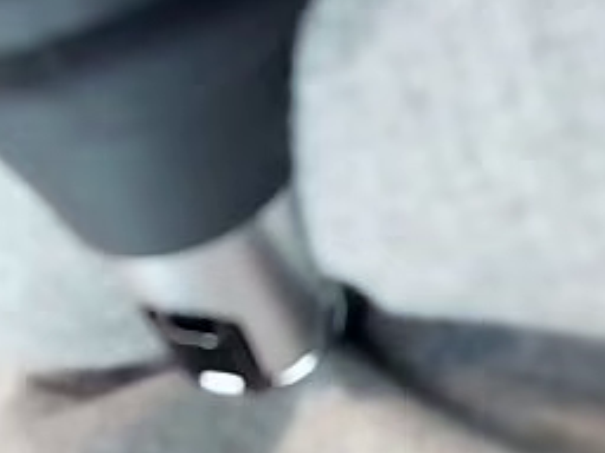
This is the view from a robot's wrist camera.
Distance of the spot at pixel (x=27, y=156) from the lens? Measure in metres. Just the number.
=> 0.062
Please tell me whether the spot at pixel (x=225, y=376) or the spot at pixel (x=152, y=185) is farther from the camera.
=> spot at pixel (x=225, y=376)
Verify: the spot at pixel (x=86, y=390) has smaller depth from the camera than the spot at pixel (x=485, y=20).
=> Nope.
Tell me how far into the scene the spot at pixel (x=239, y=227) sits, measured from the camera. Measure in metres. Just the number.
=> 0.072
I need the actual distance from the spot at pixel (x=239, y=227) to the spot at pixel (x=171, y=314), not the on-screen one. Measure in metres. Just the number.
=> 0.015
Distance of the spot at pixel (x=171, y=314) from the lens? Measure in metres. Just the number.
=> 0.080
